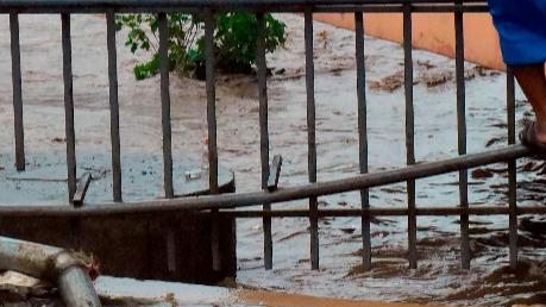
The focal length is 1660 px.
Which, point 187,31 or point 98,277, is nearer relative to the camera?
point 98,277

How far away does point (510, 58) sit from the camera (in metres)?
5.36

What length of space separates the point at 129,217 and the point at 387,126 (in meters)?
4.59

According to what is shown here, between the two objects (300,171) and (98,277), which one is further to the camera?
(300,171)

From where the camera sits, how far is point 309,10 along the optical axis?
5678 mm

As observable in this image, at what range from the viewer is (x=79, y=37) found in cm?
1457

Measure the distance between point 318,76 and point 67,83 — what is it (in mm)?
6732

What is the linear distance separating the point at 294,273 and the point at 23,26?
7952 millimetres

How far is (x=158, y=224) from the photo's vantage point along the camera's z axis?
6418 millimetres

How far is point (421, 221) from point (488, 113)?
266cm

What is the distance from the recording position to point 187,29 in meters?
13.0

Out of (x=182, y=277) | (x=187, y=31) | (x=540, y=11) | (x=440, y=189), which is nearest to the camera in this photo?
(x=540, y=11)

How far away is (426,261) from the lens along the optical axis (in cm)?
759

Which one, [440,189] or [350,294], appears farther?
[440,189]

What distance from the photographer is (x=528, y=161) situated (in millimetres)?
9594

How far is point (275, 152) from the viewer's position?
9.67 metres

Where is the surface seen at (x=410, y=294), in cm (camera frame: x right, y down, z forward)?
(58, 59, 700)

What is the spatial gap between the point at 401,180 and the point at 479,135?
4495 millimetres

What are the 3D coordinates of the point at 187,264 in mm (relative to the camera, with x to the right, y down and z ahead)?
(-334, 433, 6467)

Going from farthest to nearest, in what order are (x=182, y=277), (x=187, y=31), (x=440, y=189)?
(x=187, y=31) > (x=440, y=189) > (x=182, y=277)

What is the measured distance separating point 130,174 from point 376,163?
8.14 ft

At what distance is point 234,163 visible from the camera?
9.51m

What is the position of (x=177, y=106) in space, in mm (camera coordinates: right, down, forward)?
(-666, -329, 11586)
